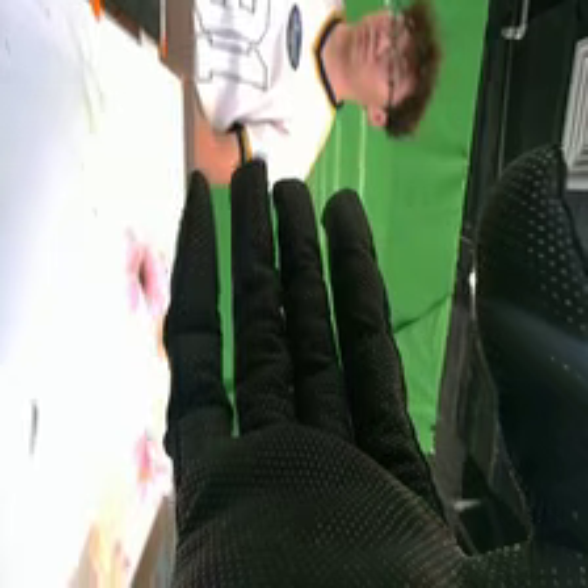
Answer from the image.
Locate a pink blossom with one point. -> (x=145, y=276)
Can you tell how far point (x=48, y=295) is from the camera? (Unit: centimetres) Tell me briefly. -> Roughly 18.2 cm.
the depth at point (x=135, y=145)? (Unit: centimetres) Tell me briefly. -> 28.0 cm or so.
